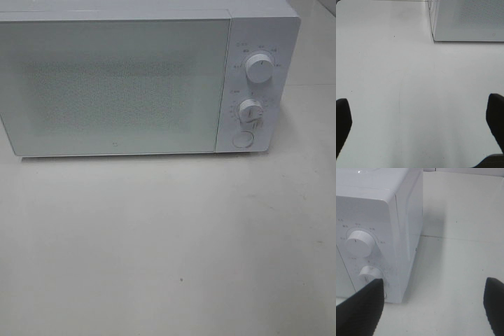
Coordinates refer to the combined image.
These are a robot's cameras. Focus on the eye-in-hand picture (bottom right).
Prompt: I'd like the distance from the camera to the dials seen at (358,242). Give it in centimeters. Return JSON.
Response: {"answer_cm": 25}

Prompt: What lateral offset separates the dials seen at (358,242) from the gripper's fingertips, in centimeters? Return JSON. Count left as positive.
Response: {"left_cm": 11}

